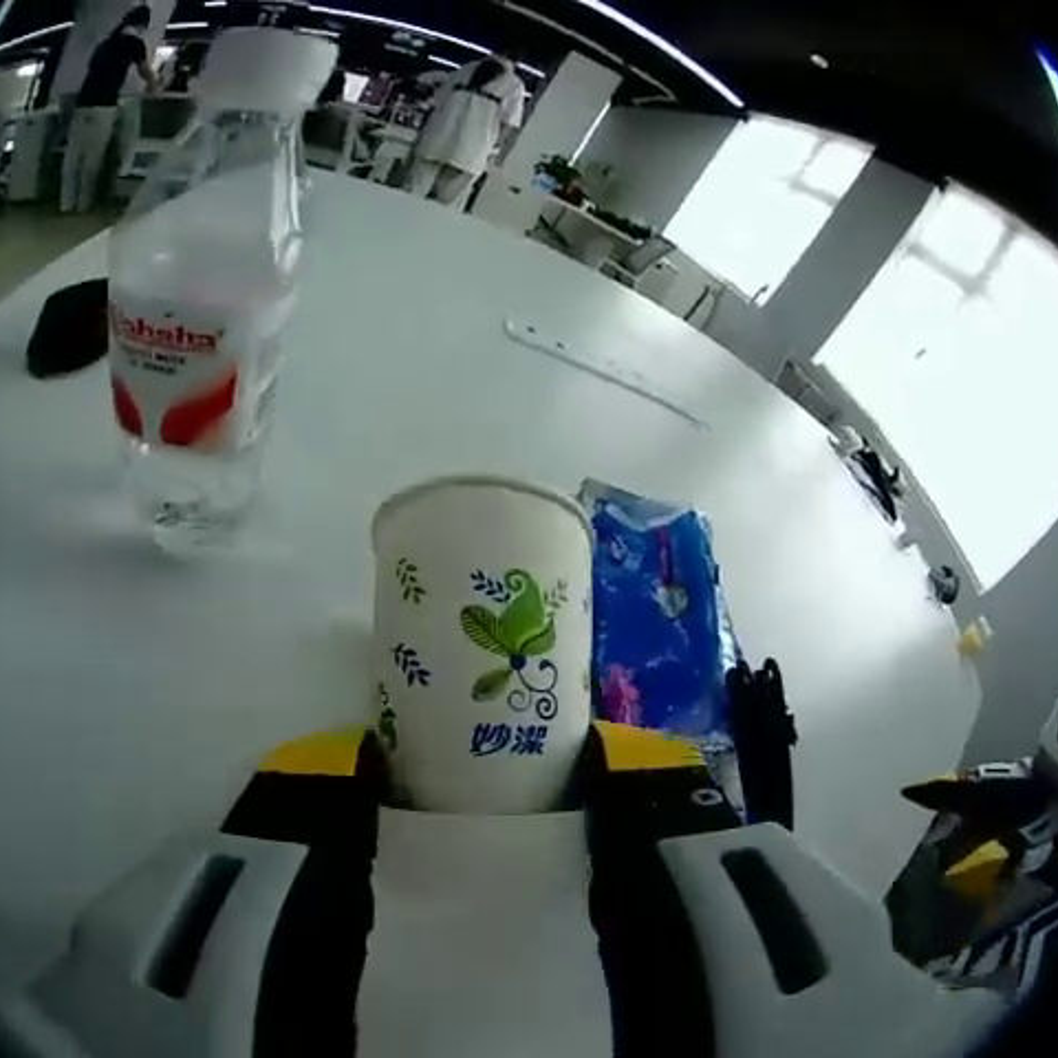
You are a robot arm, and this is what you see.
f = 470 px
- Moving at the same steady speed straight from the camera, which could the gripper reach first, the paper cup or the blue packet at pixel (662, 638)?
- the paper cup
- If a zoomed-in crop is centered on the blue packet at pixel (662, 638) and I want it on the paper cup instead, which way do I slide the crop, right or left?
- left
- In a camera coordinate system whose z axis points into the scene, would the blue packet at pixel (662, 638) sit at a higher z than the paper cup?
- yes
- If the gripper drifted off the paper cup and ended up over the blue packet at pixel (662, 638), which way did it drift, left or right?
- right
